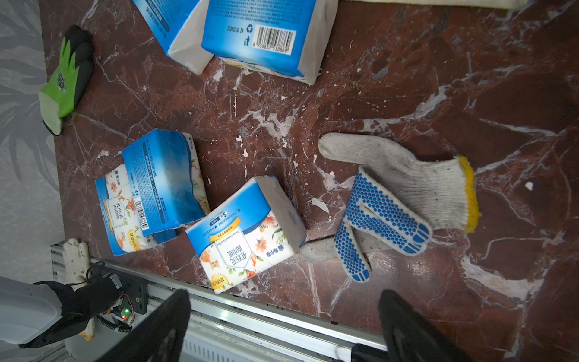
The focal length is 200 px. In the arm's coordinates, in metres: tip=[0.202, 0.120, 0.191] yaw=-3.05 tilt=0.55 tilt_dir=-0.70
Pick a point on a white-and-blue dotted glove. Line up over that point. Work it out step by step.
White-and-blue dotted glove: at (377, 214)
Going straight down, the gripper lands at: (341, 213)
Gap right in the picture ≈ 0.042 m
Gap up in the picture ≈ 0.008 m
Picture right, in the arm's axes = (cos(yaw), sin(yaw)) = (cos(-3.05), sin(-3.05)) = (-0.996, -0.091)
Picture up, in the arm's axes = (-sin(yaw), cos(yaw)) = (0.091, -0.996)
Move = gap right × picture right + gap up × picture up = 0.042 × (-0.996, -0.091) + 0.008 × (0.091, -0.996) = (-0.041, -0.012) m
Target = tip + move = (0.202, 0.120) + (-0.041, -0.012) = (0.161, 0.108) m
Distance to move = √((-0.041)² + (-0.012)²) = 0.043 m
Lined up to begin with (within 0.02 m)? 0.043 ≥ 0.02, so no
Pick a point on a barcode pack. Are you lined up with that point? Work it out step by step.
Barcode pack: at (151, 192)
Going straight down, the gripper lands at: (341, 213)
Gap right in the picture ≈ -0.253 m
Gap up in the picture ≈ 0.018 m
Picture right, in the arm's axes = (cos(yaw), sin(yaw)) = (cos(-3.05), sin(-3.05)) = (-0.996, -0.091)
Picture up, in the arm's axes = (-sin(yaw), cos(yaw)) = (0.091, -0.996)
Move = gap right × picture right + gap up × picture up = -0.253 × (-0.996, -0.091) + 0.018 × (0.091, -0.996) = (0.254, 0.005) m
Target = tip + move = (0.202, 0.120) + (0.254, 0.005) = (0.456, 0.125) m
Distance to move = √(0.254² + 0.005²) = 0.254 m
Lined up (within 0.02 m)? 0.254 ≥ 0.02, so no
